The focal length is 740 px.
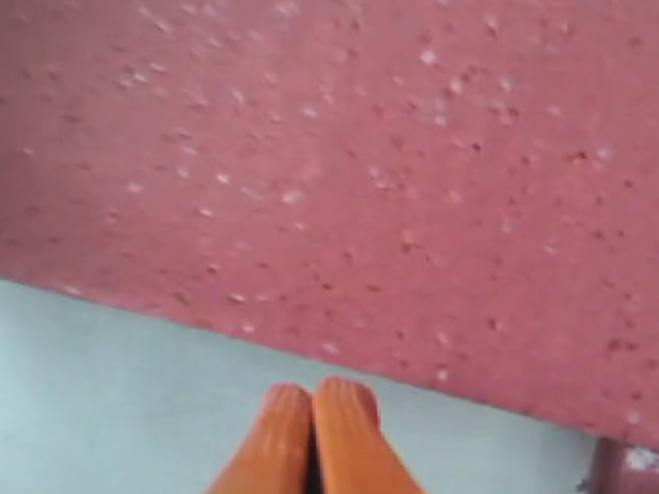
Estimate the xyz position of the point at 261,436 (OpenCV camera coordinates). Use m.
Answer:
(-0.009, 0.025, 0.096)

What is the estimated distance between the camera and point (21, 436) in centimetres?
21.4

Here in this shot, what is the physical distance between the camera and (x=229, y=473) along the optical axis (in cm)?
8.8

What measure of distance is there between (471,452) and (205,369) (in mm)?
74

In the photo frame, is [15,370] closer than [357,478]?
No

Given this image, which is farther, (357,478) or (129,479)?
(129,479)

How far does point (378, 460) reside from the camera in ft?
0.301

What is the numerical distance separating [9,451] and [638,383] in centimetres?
17.2

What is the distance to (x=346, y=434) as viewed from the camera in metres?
0.097

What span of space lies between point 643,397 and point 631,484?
1.5 centimetres

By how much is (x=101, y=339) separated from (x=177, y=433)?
0.035m

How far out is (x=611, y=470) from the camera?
133 millimetres

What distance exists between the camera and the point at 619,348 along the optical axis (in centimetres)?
13.1

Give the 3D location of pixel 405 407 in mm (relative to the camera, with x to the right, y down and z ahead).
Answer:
(19, 41, 188)

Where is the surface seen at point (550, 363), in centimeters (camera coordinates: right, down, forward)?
(3.9, 2.1, 13.3)

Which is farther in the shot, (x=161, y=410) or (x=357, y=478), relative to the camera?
(x=161, y=410)

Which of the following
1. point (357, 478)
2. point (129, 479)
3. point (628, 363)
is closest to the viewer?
point (357, 478)

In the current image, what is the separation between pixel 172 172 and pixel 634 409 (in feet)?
0.322

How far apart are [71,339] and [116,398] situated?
23 mm

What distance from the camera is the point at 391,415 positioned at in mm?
189

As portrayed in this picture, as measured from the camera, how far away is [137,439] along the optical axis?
8.08 inches

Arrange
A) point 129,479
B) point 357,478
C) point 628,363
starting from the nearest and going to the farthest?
point 357,478 → point 628,363 → point 129,479

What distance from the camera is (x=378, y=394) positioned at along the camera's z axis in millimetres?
191
